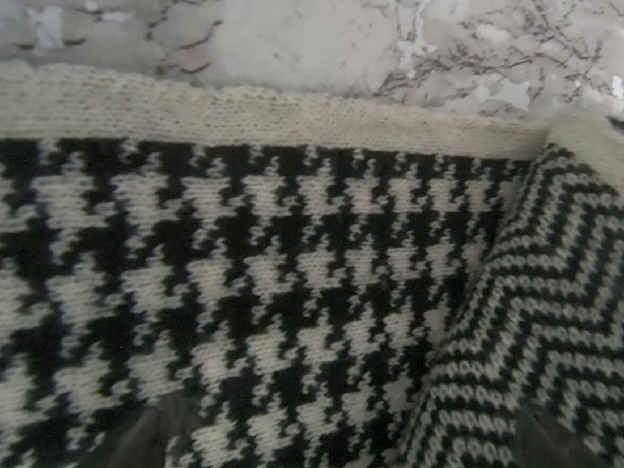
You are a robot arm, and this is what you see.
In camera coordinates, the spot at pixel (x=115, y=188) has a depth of 4 in.
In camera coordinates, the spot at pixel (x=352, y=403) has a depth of 6 in.
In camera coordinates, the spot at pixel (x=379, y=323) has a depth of 6 in.
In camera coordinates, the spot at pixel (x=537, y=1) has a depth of 6 in.
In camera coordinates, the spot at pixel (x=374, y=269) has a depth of 6 in.
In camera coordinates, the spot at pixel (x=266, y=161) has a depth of 5 in.
